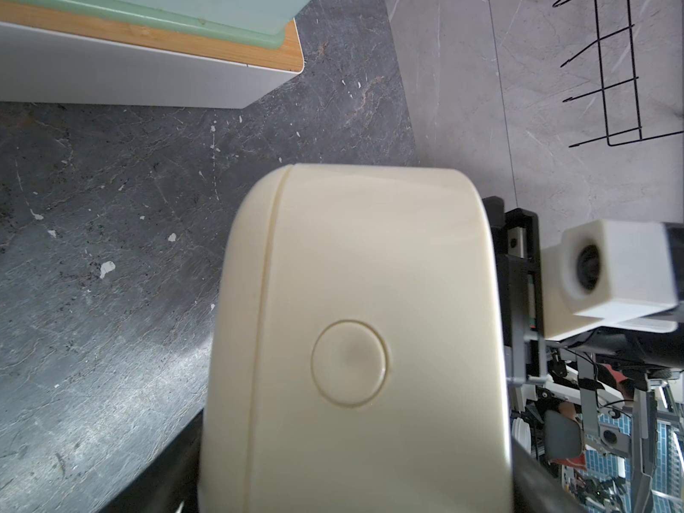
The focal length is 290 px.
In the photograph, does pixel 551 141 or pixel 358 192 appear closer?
pixel 358 192

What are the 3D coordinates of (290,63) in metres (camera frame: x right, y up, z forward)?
(-0.046, 0.160, 0.248)

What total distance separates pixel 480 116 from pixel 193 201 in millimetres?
616

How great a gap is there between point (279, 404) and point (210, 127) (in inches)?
11.75

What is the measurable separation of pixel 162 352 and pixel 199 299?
0.165ft

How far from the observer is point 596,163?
542 millimetres

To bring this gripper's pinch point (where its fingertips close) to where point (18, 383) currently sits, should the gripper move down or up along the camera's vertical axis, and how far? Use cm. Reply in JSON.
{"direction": "down", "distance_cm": 2.8}

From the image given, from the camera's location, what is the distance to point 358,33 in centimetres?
50.0

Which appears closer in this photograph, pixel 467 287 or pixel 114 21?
pixel 467 287

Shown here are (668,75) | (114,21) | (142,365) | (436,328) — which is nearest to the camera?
(436,328)

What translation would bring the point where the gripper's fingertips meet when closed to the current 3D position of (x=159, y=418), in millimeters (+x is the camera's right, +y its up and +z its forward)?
(-153, -79, 148)

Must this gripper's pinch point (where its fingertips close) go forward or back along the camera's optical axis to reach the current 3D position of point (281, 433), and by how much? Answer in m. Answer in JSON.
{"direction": "back", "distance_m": 0.039}

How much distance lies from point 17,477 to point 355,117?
508 millimetres

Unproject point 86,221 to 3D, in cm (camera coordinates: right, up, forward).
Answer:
(-18.9, 2.5, 21.3)

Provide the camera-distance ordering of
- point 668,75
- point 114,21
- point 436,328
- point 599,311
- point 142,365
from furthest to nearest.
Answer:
1. point 668,75
2. point 142,365
3. point 114,21
4. point 599,311
5. point 436,328

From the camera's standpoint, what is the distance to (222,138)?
0.296m

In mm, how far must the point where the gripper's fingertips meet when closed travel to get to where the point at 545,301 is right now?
129

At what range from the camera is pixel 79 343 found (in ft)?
0.685

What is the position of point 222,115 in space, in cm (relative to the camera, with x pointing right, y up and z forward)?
(-12.5, 13.9, 29.7)

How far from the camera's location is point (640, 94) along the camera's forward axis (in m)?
0.472

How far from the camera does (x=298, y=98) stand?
381 mm

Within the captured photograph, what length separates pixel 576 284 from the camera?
11.8 centimetres

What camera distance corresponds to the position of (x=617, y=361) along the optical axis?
0.712 feet

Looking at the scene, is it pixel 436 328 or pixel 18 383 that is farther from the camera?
pixel 18 383

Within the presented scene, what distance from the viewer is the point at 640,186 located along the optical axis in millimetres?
518

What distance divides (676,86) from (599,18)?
0.527 feet
